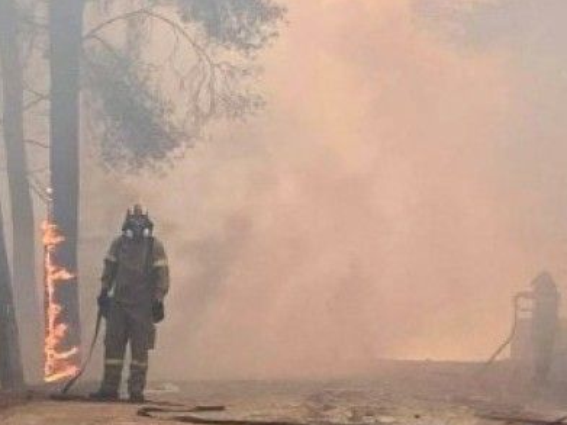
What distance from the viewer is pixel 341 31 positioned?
51.2m

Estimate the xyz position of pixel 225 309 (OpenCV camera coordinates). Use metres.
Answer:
(-1.47, 2.47, 47.32)

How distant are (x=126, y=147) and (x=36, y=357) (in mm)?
5716

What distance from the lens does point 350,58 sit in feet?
171

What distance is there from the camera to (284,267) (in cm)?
4926

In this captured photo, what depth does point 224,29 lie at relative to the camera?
30.0 metres

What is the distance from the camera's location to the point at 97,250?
45559 mm

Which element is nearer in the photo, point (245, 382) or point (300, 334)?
point (245, 382)

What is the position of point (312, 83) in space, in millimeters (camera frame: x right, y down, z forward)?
(809, -3596, 51823)

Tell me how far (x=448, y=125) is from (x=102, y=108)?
21266mm

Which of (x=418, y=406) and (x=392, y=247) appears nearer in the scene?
(x=418, y=406)

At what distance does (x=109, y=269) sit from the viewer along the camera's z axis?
19.2 metres

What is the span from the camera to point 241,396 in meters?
21.0

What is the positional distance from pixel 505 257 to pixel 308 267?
18.0ft

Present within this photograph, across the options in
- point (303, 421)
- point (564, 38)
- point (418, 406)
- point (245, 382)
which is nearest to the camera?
point (303, 421)

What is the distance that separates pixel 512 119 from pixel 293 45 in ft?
21.4

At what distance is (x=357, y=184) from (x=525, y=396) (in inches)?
1091

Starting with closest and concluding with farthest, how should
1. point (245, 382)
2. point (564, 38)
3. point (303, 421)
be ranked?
point (303, 421)
point (245, 382)
point (564, 38)

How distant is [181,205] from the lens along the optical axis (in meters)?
51.5

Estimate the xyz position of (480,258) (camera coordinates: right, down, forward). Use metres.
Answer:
(5.46, 1.28, 51.31)

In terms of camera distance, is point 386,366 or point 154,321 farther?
point 386,366

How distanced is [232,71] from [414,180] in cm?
2186

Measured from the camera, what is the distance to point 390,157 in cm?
5273
